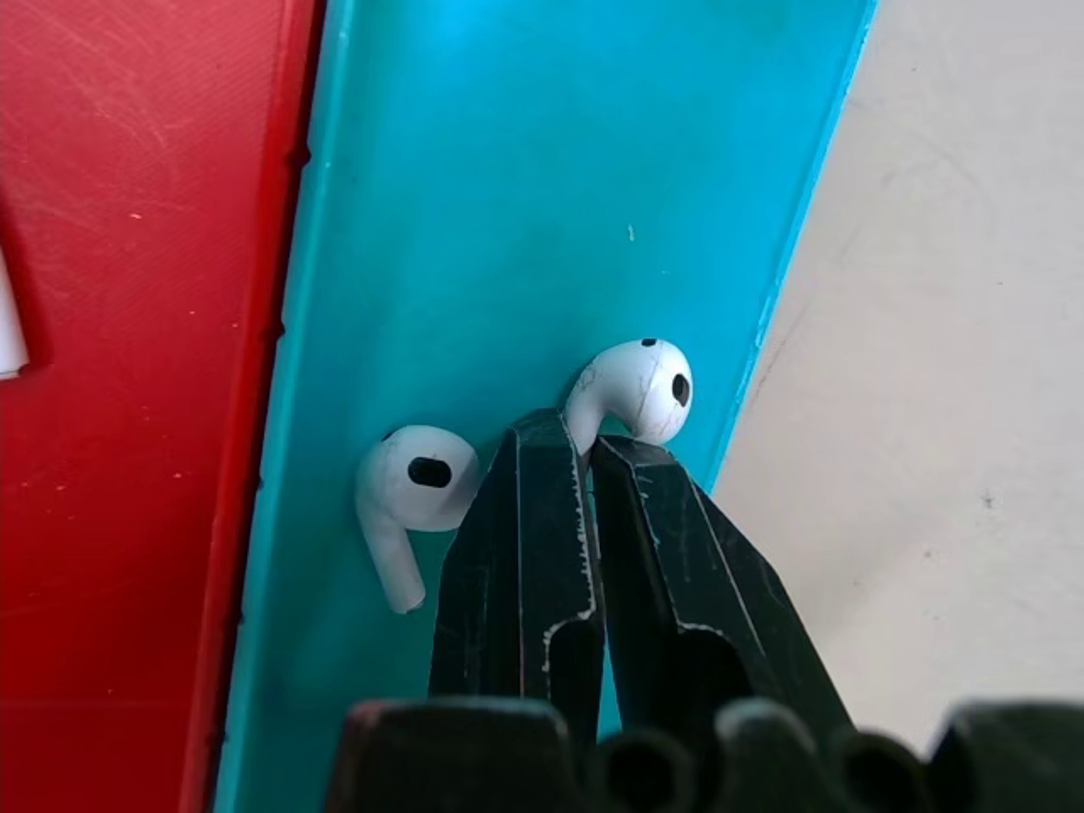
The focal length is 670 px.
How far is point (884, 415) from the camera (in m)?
0.139
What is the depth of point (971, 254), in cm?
13.5
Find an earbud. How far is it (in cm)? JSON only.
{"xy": [419, 475], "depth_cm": 9.3}
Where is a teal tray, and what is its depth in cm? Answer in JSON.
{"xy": [547, 182], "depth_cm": 9.9}
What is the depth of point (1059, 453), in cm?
15.5
